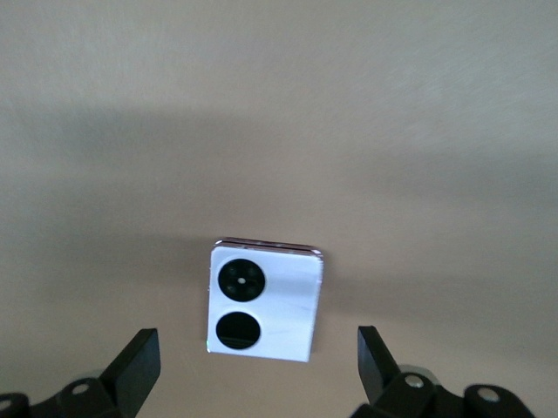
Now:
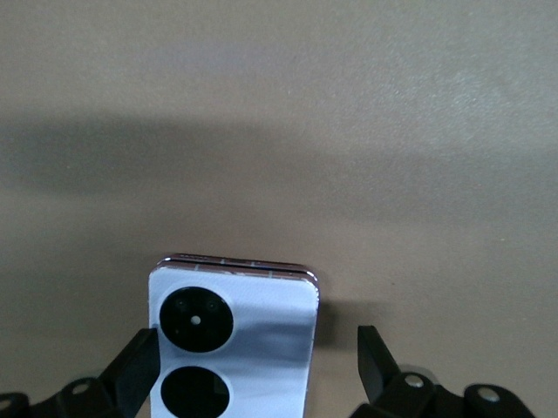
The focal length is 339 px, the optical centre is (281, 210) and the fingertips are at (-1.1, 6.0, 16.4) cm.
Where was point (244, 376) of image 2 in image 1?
[271, 319]
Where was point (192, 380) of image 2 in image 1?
[237, 320]
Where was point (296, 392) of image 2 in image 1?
[306, 330]
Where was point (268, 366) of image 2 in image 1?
[288, 312]
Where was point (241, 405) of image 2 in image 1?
[268, 338]
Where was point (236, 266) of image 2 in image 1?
[268, 246]
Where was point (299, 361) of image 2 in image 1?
[309, 310]
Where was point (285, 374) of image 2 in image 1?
[299, 318]
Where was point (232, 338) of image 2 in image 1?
[264, 293]
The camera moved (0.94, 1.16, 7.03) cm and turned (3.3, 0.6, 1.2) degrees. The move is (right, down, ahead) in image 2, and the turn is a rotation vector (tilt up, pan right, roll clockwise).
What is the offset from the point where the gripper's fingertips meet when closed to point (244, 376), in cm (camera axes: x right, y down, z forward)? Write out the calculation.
Match in image 1: (271, 319)
Lens distortion: small
With the camera's turn undone = (271, 319) rotated by (-3.3, -0.6, -1.2) degrees = (270, 341)
Shift in y = 341 − 376 = -35 px
Pixels from centre = 341 − 210 = 131 px
Depth = (focal length × move down − pixels from centre × move ahead) ÷ shift = (339 × 1.16 − 131 × 7.03) ÷ (-35) = (393.24 − 920.93) ÷ (-35) = -527.69 ÷ (-35) = 15.1 cm
Right of the camera = (x − centre x) × depth ÷ focal length = (244 − 281) × 15.1 ÷ 339 = -1.6 cm
Down from the camera = (y − centre y) × depth ÷ focal length = (376 − 210) × 15.1 ÷ 339 = 7.4 cm
Offset = (right, down, depth) − fingertips = (-1.6, 7.4, 15.1) − (-1.1, 6.0, 16.4) = (-0.5, 1.4, -1.3) cm
Would the fingertips close on that exact spot? maybe
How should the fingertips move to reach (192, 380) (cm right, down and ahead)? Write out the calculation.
Match in image 1: (237, 320)
Lens distortion: small
With the camera's turn undone = (237, 320) rotated by (-3.3, -0.6, -1.2) degrees = (235, 343)
Shift in x = 235 − 192 = 43 px
Pixels from centre = 235 − 281 = -46 px
Depth = (focal length × move right − pixels from centre × move ahead) ÷ shift = (339 × 0.94 − (-46) × 7.03) ÷ 43 = (318.66 − (-323.38)) ÷ 43 = 642.04 ÷ 43 = 14.9 cm
Right of the camera ≈ -4.0 cm
Down from the camera ≈ 7.6 cm
Offset = (right, down, depth) − fingertips = (-4.0, 7.6, 14.9) − (-1.1, 6.0, 16.4) = (-2.9, 1.6, -1.5) cm
Would the fingertips close on that exact spot? maybe
